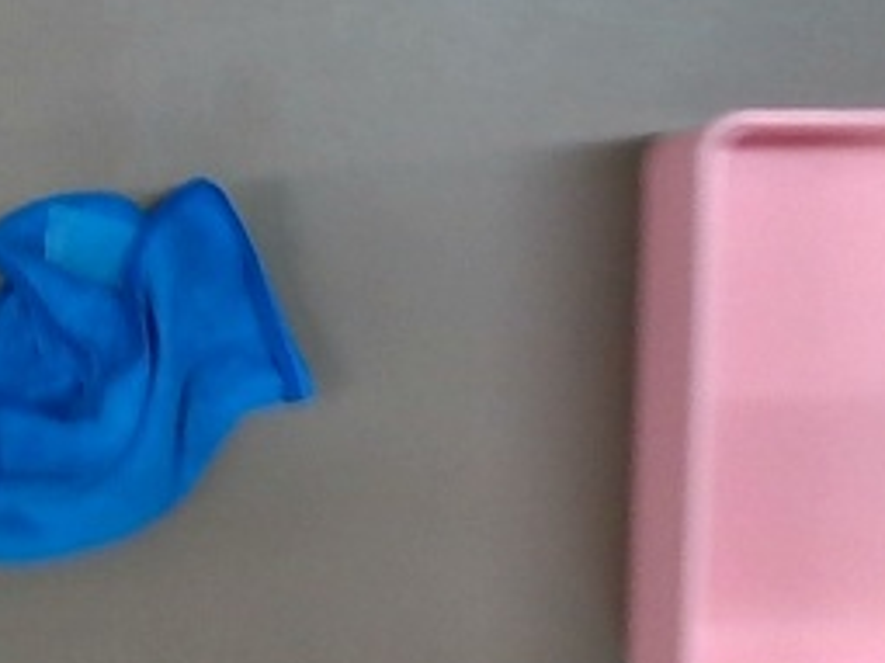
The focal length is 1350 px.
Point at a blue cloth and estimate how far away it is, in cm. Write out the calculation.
Position in the image: (74, 397)
Edges: (18, 213), (144, 525)
Apparent size = √((144 - 18)² + (525 - 213)²) = 336 px
Physical size ≈ 12.8 cm
Distance = focal length × physical size / apparent size = 1350 × 12.8 / 336 = 51.4 cm
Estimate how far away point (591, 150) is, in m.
0.508
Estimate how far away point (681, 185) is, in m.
0.442
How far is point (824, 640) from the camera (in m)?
0.539
